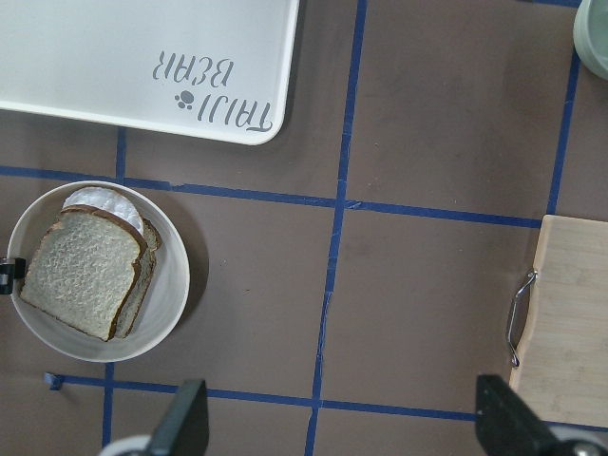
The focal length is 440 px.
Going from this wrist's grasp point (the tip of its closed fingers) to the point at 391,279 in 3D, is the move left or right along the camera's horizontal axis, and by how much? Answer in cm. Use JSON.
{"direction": "right", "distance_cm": 8.6}

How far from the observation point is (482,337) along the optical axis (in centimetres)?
51.1

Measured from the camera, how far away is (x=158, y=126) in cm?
47.1

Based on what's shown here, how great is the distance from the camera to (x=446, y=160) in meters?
0.483

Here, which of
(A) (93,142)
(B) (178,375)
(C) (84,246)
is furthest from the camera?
(B) (178,375)

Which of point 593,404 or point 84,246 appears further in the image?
point 593,404

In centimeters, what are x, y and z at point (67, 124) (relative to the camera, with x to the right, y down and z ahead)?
(-25.8, -11.2, 47.8)

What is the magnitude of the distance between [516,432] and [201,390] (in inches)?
3.62

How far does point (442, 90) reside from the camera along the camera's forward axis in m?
0.473

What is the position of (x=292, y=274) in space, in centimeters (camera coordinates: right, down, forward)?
(-1.6, 5.2, 49.9)

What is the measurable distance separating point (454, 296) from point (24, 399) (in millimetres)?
519

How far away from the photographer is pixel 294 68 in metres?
0.469

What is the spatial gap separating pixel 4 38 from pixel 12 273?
9.76 inches

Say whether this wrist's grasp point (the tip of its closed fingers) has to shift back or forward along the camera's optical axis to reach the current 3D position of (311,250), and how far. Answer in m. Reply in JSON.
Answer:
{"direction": "forward", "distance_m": 0.336}

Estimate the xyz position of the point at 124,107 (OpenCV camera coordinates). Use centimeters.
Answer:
(-19.4, -12.9, 47.3)

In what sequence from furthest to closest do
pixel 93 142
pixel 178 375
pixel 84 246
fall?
pixel 178 375
pixel 93 142
pixel 84 246

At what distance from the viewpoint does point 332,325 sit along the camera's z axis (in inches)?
20.00

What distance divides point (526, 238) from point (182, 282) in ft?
1.267

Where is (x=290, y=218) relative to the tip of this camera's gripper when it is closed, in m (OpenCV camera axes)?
(-0.029, -0.068, 0.331)

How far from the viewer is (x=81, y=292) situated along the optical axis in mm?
464

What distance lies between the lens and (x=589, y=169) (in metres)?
0.484

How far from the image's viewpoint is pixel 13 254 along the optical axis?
0.472m

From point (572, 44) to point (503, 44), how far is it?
7.5cm

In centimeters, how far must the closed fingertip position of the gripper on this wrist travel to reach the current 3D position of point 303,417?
40.0

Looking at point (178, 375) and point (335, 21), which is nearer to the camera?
point (335, 21)

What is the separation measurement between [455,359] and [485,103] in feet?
0.954
